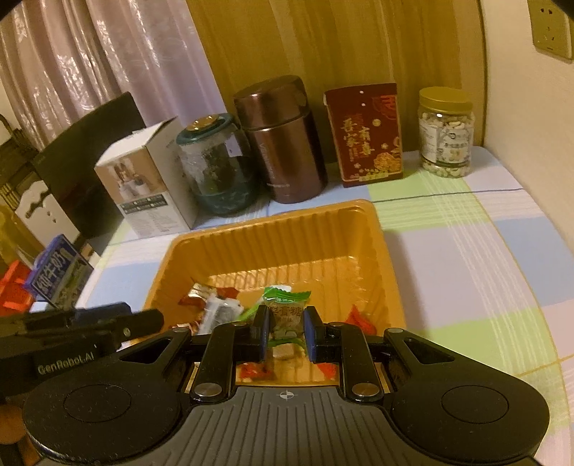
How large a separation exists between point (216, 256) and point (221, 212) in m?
0.126

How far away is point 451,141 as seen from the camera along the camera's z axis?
33.9 centimetres

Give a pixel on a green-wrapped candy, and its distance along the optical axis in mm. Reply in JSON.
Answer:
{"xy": [285, 312], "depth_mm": 136}

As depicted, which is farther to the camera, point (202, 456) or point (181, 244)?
point (181, 244)

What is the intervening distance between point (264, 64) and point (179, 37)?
1.019 m

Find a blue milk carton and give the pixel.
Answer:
(53, 272)

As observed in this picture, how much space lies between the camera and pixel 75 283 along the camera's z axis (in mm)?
704

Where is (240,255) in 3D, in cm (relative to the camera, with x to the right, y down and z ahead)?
(-6.1, 0.9, 35.0)

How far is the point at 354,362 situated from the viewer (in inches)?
2.70

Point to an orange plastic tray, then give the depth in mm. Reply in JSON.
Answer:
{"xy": [272, 218], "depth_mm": 321}

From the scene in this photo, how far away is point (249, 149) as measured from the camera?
16.38 inches

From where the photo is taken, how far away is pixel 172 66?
1018 millimetres

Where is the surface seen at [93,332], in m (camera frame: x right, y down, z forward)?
(-0.108, 0.047, 0.116)

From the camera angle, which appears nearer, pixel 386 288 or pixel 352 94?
pixel 386 288

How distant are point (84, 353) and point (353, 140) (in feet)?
1.309

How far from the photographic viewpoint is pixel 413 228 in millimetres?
336

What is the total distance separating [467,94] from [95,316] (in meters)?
0.631

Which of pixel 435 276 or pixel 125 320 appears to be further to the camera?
pixel 435 276

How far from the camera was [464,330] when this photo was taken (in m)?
0.222

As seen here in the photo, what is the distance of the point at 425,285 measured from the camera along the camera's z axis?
27.3 cm
